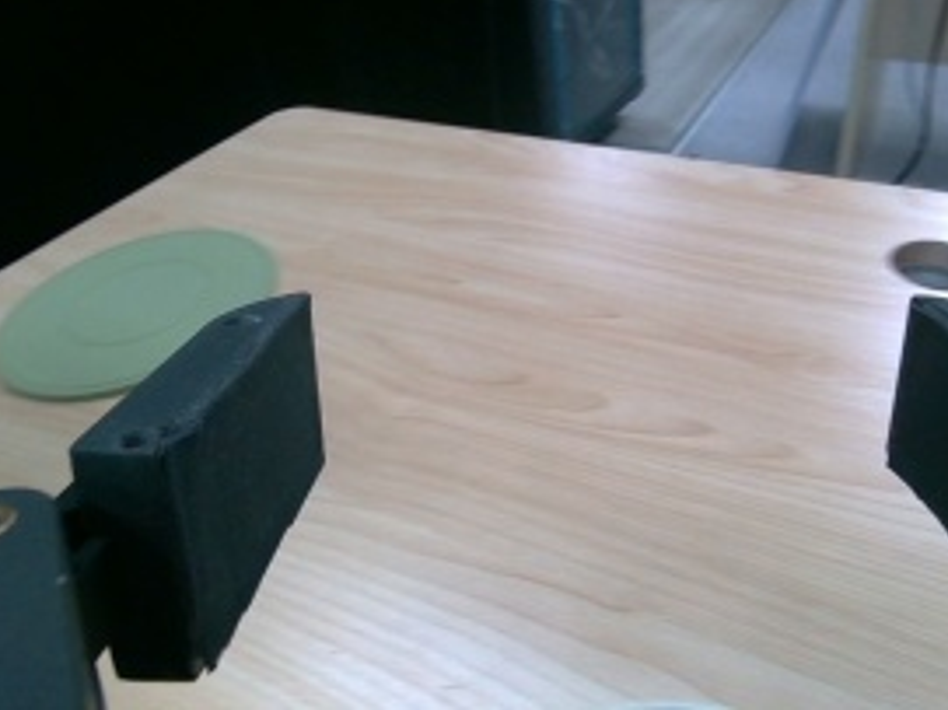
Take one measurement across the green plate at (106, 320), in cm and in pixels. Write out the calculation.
Actual span ≈ 15.3 cm
Edge pixels: (8, 387), (235, 236)
Span in pixels = sqrt((235 - 8)^2 + (387 - 236)^2) = 273 px
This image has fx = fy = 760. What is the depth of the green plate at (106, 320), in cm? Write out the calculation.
Depth = focal length * actual span / span in pixels = 760 * 15.3 / 273 = 42.6 cm
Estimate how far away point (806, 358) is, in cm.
36.5
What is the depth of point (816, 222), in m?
0.459
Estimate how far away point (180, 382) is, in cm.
7.3
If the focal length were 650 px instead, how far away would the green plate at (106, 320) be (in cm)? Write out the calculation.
Depth = focal length * actual span / span in pixels = 650 * 15.3 / 273 = 36.4 cm
